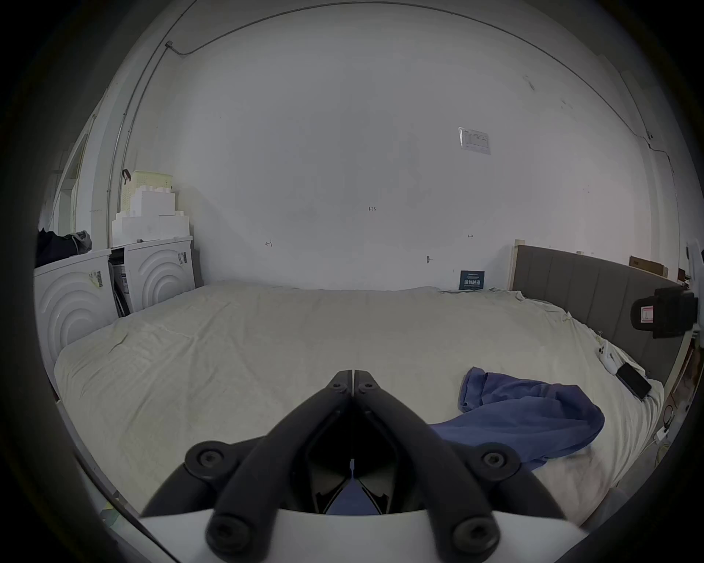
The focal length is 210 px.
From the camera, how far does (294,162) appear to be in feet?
3.609

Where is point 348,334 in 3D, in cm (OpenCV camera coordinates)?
(-1.3, 16.1, 63.3)

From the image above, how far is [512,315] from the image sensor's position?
694 millimetres

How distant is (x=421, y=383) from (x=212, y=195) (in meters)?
1.615

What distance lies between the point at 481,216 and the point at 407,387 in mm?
1150

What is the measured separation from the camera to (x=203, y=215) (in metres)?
1.216

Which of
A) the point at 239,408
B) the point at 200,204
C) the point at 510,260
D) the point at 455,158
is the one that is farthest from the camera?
the point at 200,204

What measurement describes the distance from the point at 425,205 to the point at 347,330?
86.7 centimetres

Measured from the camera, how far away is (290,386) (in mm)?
394

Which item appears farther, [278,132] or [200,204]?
[200,204]

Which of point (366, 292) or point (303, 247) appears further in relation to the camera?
point (303, 247)

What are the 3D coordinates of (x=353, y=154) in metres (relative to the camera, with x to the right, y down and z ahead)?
(0.003, -0.744, 1.068)

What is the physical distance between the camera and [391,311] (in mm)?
819

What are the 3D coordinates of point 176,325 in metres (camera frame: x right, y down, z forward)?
(-0.664, 0.162, 0.586)

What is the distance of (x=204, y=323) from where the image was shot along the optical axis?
0.631 metres

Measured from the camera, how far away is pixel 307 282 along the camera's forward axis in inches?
49.68

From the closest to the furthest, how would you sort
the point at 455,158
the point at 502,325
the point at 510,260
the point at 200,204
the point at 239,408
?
the point at 239,408, the point at 502,325, the point at 455,158, the point at 510,260, the point at 200,204

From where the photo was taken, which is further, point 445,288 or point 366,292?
point 445,288

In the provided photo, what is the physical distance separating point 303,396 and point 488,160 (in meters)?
1.521

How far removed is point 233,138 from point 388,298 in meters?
1.482

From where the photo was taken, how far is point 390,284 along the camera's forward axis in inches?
48.26

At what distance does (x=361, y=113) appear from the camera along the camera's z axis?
0.995 meters

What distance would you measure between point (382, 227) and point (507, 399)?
102.7cm
